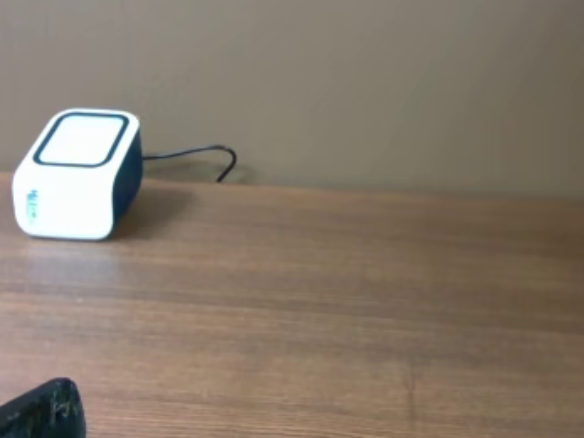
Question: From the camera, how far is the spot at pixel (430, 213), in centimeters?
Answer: 57.7 cm

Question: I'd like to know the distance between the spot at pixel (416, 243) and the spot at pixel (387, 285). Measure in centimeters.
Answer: 7.9 cm

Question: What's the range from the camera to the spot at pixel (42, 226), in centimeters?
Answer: 51.4 cm

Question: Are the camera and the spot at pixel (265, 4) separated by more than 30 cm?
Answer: yes

